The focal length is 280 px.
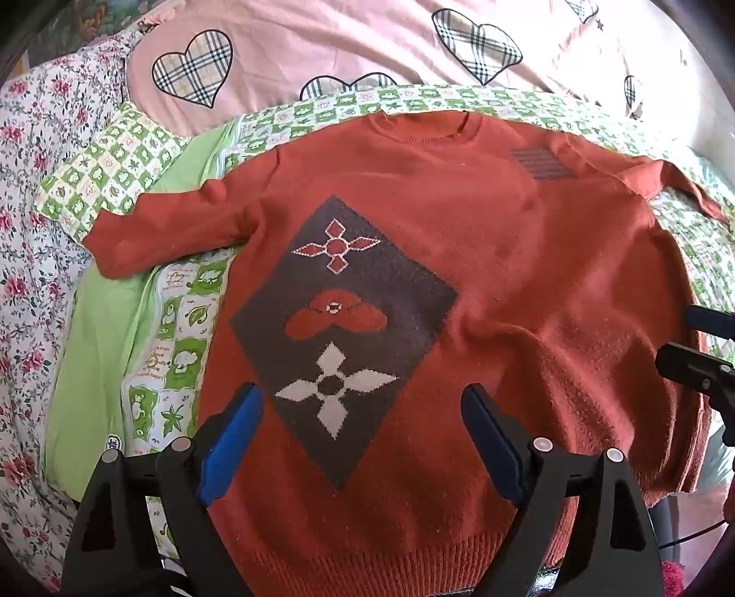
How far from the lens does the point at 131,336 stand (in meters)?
0.223

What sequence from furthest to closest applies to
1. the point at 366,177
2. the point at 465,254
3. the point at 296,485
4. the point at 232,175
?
the point at 232,175
the point at 366,177
the point at 465,254
the point at 296,485

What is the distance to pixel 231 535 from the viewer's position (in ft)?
0.396

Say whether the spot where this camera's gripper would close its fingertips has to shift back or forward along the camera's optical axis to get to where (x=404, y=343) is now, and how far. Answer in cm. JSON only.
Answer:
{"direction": "forward", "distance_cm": 5.1}

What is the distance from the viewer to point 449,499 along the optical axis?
11.8 cm

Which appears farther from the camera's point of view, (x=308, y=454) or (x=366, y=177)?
(x=366, y=177)

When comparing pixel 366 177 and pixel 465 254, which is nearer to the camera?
pixel 465 254

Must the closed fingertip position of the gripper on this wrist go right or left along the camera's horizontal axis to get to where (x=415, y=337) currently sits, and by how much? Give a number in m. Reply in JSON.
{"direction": "right", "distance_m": 0.036}

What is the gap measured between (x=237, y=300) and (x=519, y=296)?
0.232 metres

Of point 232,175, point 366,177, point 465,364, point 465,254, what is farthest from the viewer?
point 232,175

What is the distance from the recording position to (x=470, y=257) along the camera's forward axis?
0.225m

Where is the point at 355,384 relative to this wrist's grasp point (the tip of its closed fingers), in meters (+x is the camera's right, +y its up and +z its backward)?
(-0.003, -0.009, -0.031)

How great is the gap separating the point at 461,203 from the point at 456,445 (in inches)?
9.15

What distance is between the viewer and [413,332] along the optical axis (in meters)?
0.188

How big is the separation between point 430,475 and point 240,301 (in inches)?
7.75

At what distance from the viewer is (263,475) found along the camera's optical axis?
0.140 m

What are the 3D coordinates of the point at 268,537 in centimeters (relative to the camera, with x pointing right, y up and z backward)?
(-5.4, -13.4, -12.0)

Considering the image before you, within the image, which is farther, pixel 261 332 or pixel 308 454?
pixel 261 332

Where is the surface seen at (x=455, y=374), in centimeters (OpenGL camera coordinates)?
(5.7, -4.0, -16.3)

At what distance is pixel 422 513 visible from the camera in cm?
11.7

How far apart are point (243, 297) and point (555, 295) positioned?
255 millimetres

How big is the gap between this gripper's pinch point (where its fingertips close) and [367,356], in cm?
4.4

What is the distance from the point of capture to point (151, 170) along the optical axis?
428 mm

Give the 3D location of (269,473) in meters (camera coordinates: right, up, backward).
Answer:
(-0.054, -0.097, -0.140)

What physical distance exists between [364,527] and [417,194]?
290mm

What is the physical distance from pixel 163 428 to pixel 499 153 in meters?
0.507

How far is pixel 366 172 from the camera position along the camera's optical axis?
30.0cm
